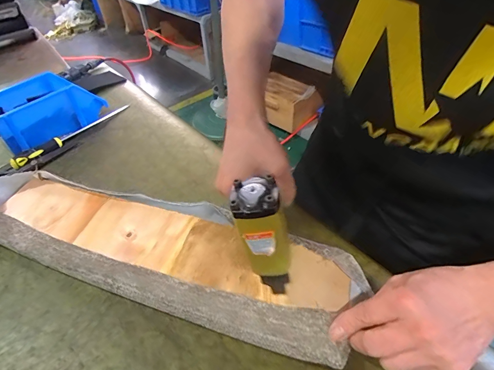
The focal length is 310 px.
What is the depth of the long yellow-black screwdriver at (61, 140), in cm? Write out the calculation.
Edges: (10, 166), (128, 107)
Physical span parallel to the image plane ~ 30.9 cm
Apparent span = sqrt((128 - 10)**2 + (166 - 107)**2) = 132 px
Depth = focal length * physical span / apparent span = 310 * 30.9 / 132 = 72.6 cm
